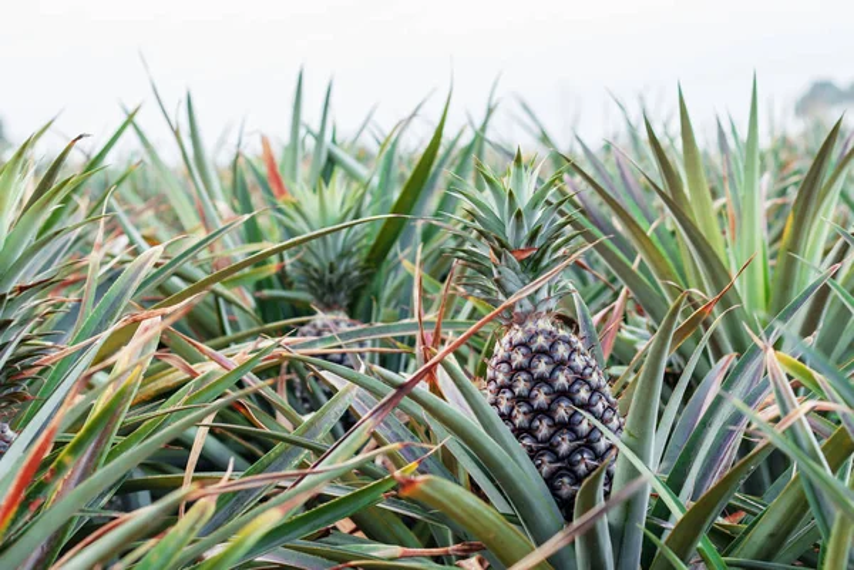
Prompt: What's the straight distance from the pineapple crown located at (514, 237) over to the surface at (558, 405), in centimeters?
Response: 15.6 centimeters

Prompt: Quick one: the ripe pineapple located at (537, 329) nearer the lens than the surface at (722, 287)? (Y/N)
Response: Y

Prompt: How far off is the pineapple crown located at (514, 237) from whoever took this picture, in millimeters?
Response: 1087 millimeters

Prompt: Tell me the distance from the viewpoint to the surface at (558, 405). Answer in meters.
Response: 1.043 meters

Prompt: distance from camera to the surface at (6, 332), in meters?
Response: 1.017 meters

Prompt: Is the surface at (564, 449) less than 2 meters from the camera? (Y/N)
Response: Y

